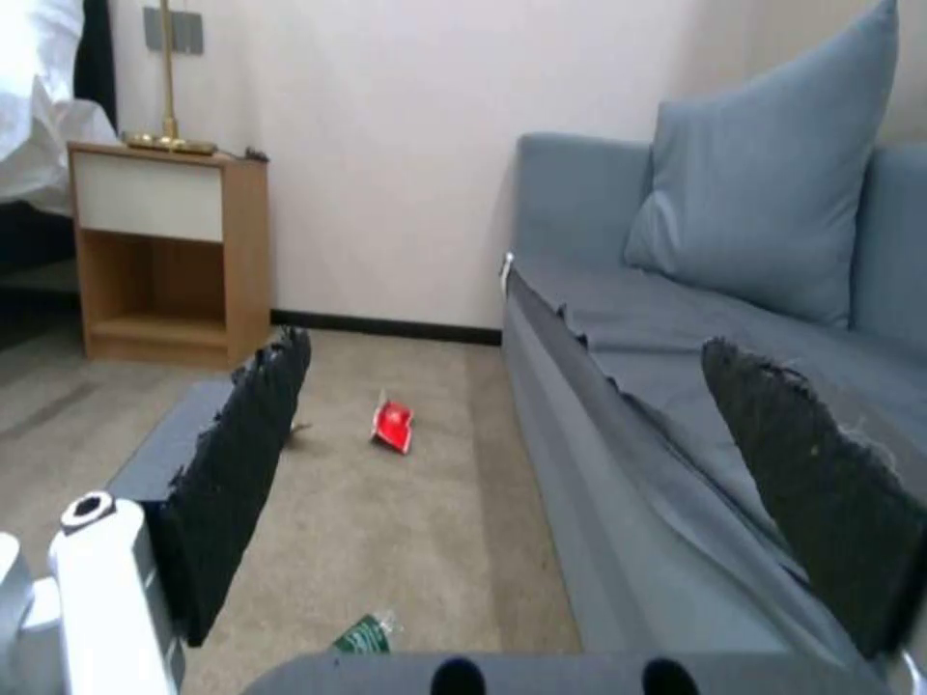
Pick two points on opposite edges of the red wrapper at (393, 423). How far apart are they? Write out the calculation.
Real span ≈ 9.1 cm
Endpoints: (375, 414), (411, 433)
Span in pixels = √((411 - 375)² + (433 - 414)²) = 41 px
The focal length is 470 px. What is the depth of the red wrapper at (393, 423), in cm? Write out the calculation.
Depth = focal length × real span / span in pixels = 470 × 9.1 / 41 = 104.3 cm
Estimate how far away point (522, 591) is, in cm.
76.7
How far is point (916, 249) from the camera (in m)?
0.870
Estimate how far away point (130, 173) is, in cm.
120.6
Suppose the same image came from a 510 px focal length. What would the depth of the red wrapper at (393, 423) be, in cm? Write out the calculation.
Depth = focal length × real span / span in pixels = 510 × 9.1 / 41 = 113.2 cm
